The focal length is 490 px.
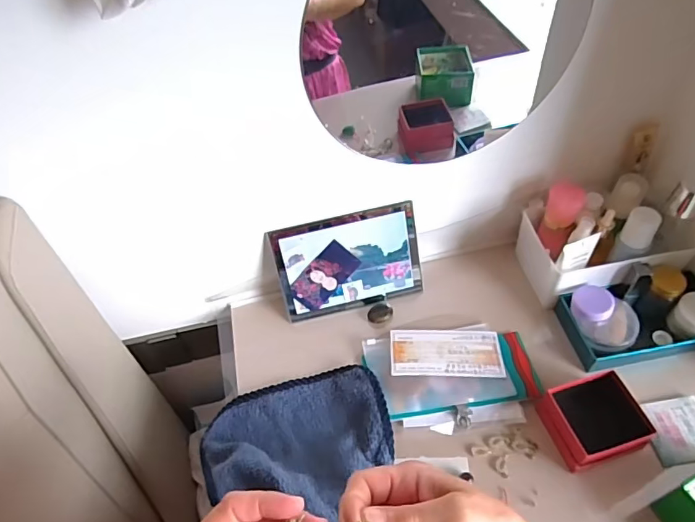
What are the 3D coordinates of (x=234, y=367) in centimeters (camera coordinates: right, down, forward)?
(-15.2, 14.3, 66.1)

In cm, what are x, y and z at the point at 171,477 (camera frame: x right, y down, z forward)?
(-28.3, 34.7, 78.9)

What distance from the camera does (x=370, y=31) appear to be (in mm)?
2276

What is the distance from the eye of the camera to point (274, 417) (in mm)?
604

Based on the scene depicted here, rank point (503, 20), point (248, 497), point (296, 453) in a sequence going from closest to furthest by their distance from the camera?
point (248, 497)
point (296, 453)
point (503, 20)

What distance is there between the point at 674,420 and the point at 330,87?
2.886ft

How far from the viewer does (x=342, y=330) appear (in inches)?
27.16

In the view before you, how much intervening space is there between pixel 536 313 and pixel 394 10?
1.770 m

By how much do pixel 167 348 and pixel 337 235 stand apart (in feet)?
1.113

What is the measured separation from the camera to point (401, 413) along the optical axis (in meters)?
0.580

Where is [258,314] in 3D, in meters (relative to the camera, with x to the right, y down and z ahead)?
(-0.129, 0.078, 0.714)

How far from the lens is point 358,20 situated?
2.294 metres

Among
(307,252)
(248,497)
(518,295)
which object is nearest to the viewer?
(248,497)

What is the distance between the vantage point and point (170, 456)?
2.614 ft

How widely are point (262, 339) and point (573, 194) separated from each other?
1.513 ft

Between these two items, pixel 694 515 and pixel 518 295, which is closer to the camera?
pixel 694 515

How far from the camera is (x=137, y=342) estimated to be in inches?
28.29

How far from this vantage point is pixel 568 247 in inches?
23.58

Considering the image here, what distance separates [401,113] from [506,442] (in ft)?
2.031

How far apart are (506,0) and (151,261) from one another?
120.0 centimetres

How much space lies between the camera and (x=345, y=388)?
0.610 m

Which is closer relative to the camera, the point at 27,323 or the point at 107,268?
the point at 27,323

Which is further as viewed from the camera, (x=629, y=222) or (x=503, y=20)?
(x=503, y=20)
